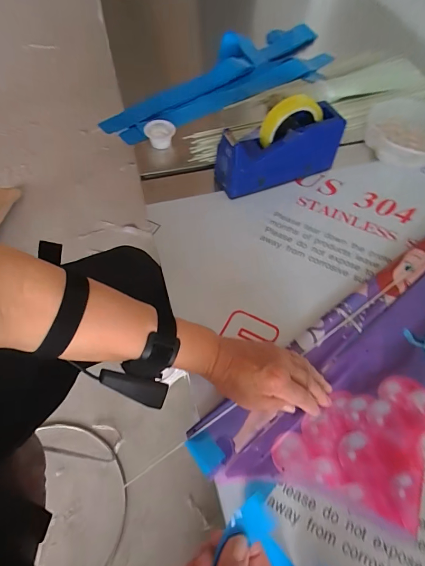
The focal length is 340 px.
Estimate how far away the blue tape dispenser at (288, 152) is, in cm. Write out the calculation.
Endpoints: (214, 171), (344, 130)
True size ≈ 22.2 cm
Apparent size = sqrt((344 - 214)^2 + (171 - 130)^2) = 136 px
Depth = focal length * true size / apparent size = 340 * 22.2 / 136 = 55.5 cm
